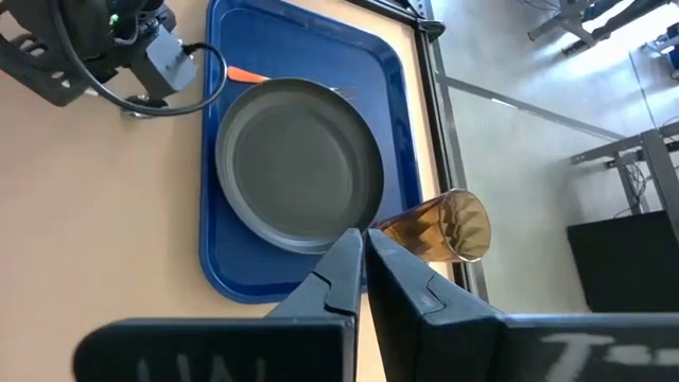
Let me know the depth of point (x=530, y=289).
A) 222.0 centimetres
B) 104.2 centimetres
A
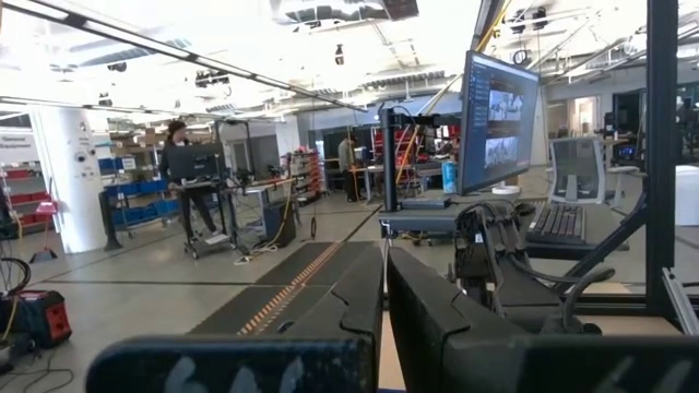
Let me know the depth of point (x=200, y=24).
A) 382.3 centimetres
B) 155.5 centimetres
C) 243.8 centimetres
A
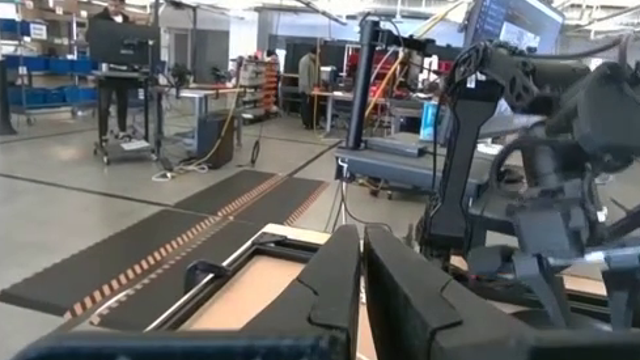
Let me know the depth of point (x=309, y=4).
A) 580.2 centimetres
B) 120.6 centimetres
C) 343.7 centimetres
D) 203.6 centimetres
A
